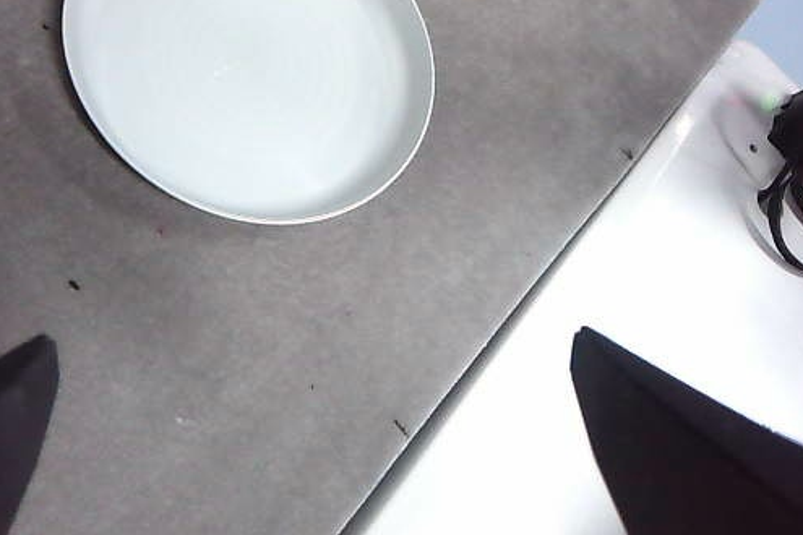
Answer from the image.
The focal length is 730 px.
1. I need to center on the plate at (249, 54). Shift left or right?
left
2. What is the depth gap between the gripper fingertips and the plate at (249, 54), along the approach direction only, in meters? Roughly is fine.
0.26 m
